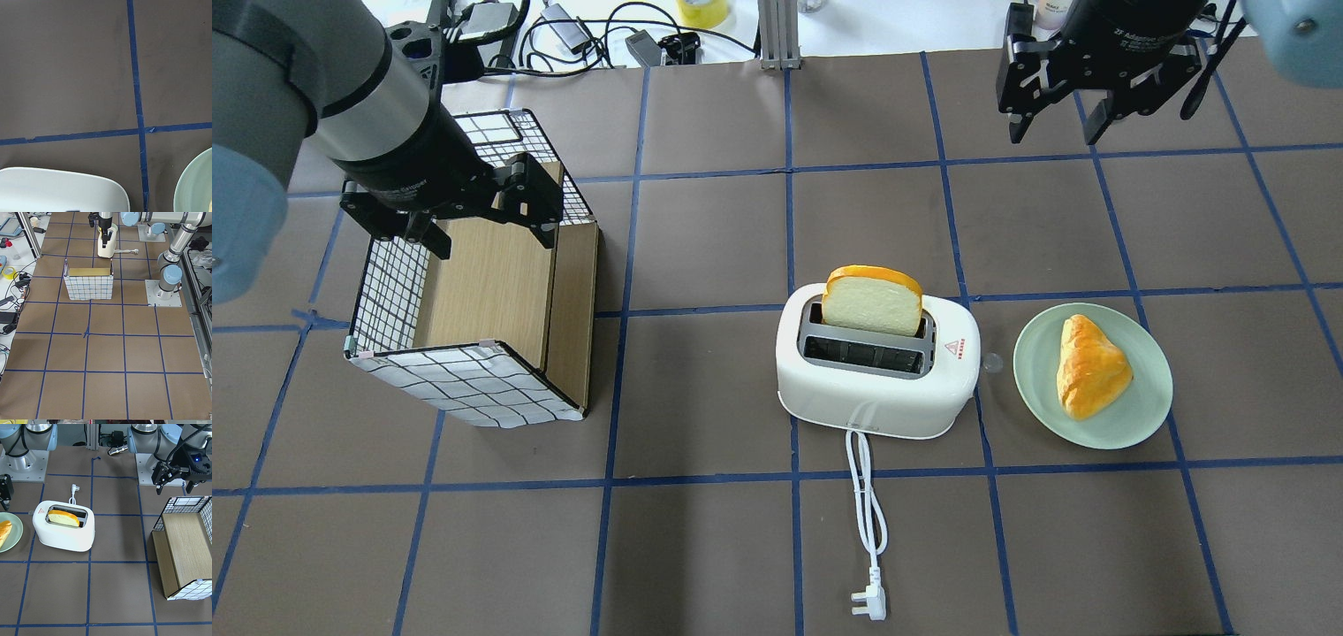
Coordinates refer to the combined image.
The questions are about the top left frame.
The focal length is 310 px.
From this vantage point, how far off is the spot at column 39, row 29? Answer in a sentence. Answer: The distance from the camera to the spot at column 39, row 29 is 50.8 cm.
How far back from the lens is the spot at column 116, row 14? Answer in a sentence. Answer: The z-distance from the camera to the spot at column 116, row 14 is 49.4 cm.
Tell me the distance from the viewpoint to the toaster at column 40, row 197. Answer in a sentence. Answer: Seen from the camera, the toaster at column 40, row 197 lies at a depth of 37.6 cm.
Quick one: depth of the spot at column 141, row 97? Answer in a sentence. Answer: The distance from the camera to the spot at column 141, row 97 is 49.7 cm.
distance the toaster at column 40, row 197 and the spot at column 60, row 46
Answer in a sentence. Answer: The distance from the toaster at column 40, row 197 to the spot at column 60, row 46 is 24.4 cm.
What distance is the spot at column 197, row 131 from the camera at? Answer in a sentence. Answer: The estimated depth of the spot at column 197, row 131 from the camera is 49.0 cm.
